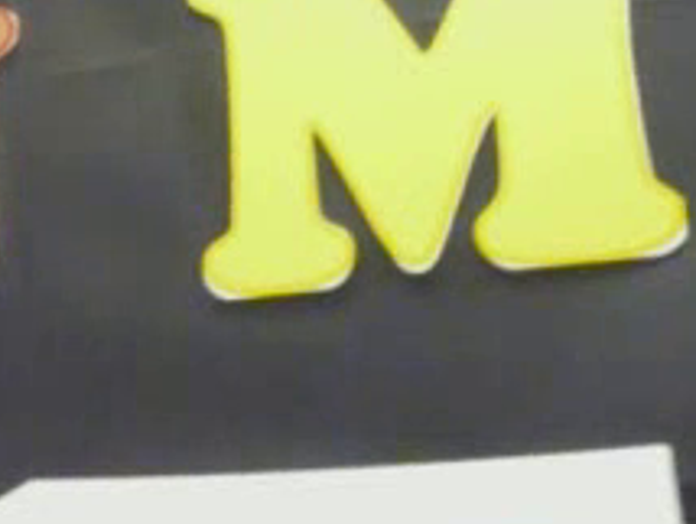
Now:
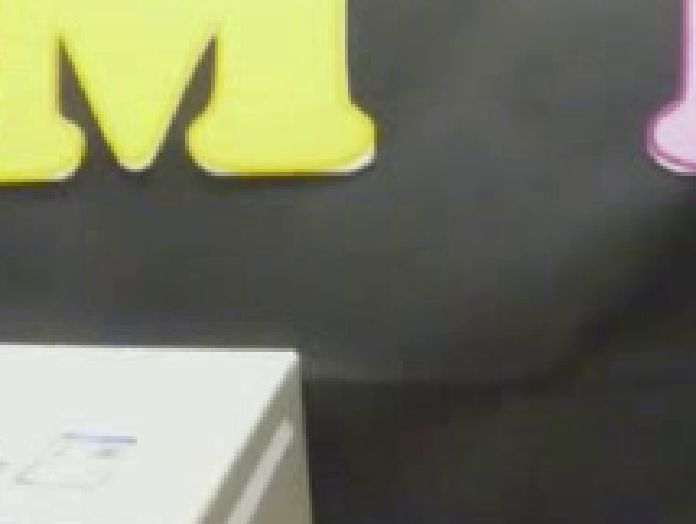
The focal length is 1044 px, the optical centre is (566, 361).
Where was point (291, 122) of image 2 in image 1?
[592, 204]
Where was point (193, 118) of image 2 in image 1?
[479, 209]
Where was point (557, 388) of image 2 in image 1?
out of view
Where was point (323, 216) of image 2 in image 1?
[638, 303]
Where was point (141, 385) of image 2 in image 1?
[516, 495]
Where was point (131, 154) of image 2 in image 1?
[411, 254]
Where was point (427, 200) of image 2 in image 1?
out of view
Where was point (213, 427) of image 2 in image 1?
out of view
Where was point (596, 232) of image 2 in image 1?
out of view
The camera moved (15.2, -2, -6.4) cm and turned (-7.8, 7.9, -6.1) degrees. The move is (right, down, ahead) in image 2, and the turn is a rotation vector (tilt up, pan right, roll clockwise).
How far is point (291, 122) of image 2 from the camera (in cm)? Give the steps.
Match in image 1: (592, 204)
Lens distortion: too large to triangulate
Depth by eye ≈ 76.7 cm
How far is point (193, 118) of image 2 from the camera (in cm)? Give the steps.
Match in image 1: (479, 209)
Lens distortion: too large to triangulate
Depth by eye ≈ 76.7 cm
